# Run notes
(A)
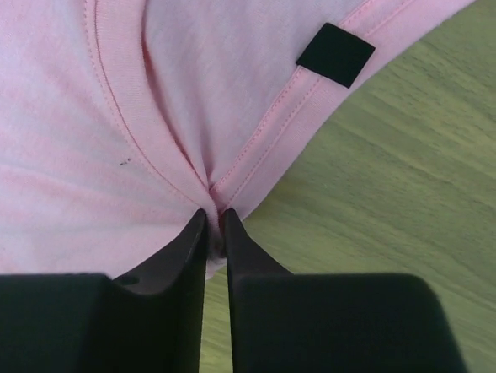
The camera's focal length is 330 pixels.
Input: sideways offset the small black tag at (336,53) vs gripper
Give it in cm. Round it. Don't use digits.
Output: four centimetres to the right
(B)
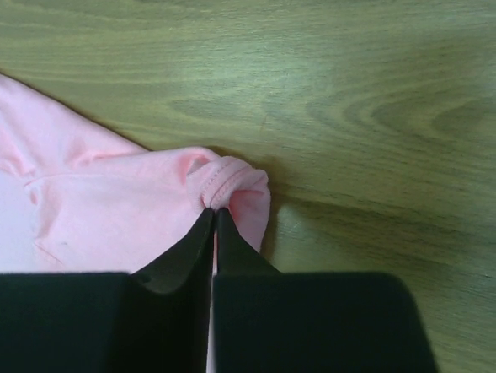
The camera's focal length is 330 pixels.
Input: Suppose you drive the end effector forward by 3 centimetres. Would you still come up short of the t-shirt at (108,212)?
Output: yes
